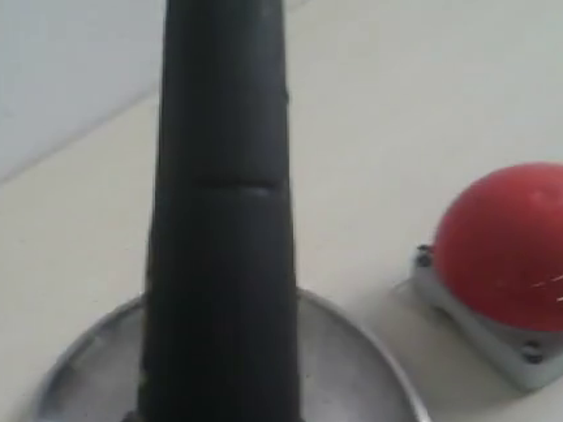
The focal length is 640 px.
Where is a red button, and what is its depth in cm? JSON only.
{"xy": [532, 244], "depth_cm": 28.1}
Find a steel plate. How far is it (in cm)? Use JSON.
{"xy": [364, 410], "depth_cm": 31.5}
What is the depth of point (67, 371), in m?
0.35
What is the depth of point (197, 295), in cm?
7.3
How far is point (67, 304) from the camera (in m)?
0.41
